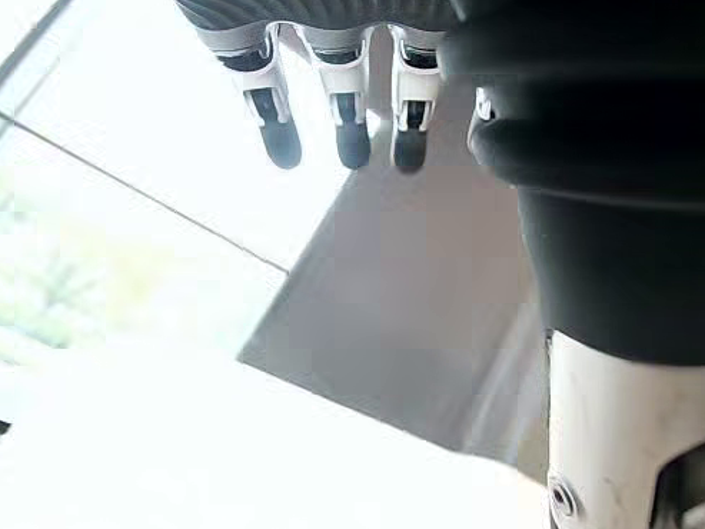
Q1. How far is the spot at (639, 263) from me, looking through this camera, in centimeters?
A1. 6.3 centimeters

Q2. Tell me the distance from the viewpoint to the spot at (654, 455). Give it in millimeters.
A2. 75 millimeters

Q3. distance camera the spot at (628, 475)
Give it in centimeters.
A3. 7.9 centimeters

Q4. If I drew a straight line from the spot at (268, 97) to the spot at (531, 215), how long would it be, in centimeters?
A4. 10.0 centimeters

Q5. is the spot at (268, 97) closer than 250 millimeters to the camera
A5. Yes

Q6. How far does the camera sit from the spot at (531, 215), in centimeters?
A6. 7.5 centimeters

